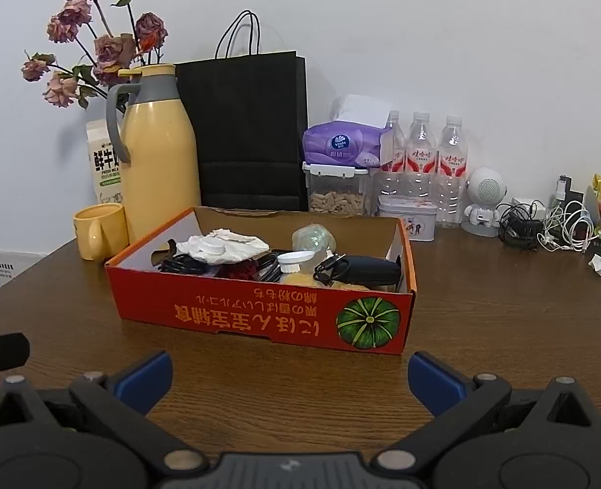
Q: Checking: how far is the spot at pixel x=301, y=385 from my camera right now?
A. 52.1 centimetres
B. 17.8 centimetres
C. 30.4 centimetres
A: C
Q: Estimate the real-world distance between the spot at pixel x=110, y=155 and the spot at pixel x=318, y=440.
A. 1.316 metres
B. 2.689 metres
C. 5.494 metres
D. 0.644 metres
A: D
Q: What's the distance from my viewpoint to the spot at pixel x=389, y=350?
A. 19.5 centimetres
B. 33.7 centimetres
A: B
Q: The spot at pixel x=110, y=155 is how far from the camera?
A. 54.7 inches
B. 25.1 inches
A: B
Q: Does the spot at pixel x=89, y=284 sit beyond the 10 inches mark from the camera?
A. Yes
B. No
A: A
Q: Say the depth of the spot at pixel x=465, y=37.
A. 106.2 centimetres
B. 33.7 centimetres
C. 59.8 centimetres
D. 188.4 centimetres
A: C
